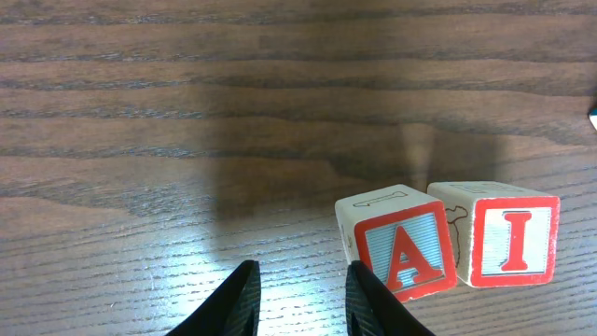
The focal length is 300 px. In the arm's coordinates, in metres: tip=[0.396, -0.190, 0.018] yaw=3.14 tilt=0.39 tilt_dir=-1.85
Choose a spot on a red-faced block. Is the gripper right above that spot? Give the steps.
Red-faced block: pixel (393, 223)
Spot straight below the gripper: (291, 247)
Error right in the picture ≈ 0.028 m
Error up in the picture ≈ 0.017 m
Picture right, in the arm's axes = (cos(yaw), sin(yaw)) = (cos(3.14), sin(3.14)) = (-1.000, 0.002)
Picture up, in the arm's axes = (-sin(yaw), cos(yaw)) = (-0.002, -1.000)
Move = error right * picture right + error up * picture up = 0.028 * (-1.000, 0.002) + 0.017 * (-0.002, -1.000) = (-0.028, -0.017) m
New position = tip + move = (0.396, -0.190) + (-0.028, -0.017) = (0.368, -0.207) m
Distance to move = sqrt((-0.028)^2 + (-0.017)^2) = 0.033 m
Lined up (within 0.02 m)? 0.033 >= 0.02, so no
